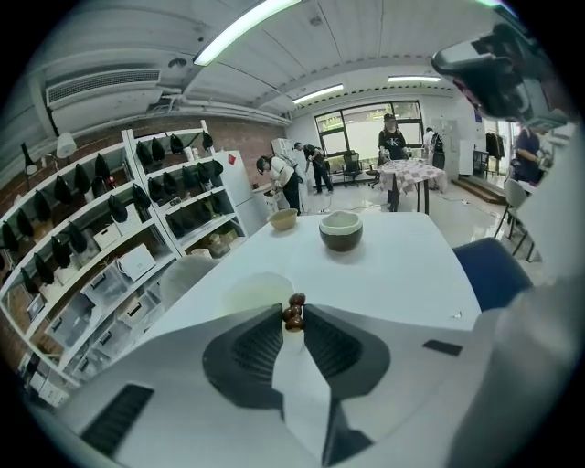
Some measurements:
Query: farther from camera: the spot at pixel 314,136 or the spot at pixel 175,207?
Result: the spot at pixel 314,136
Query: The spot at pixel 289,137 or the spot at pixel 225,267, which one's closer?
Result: the spot at pixel 225,267
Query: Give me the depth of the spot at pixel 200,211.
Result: 1.63 m
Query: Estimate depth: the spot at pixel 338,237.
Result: 0.31 m
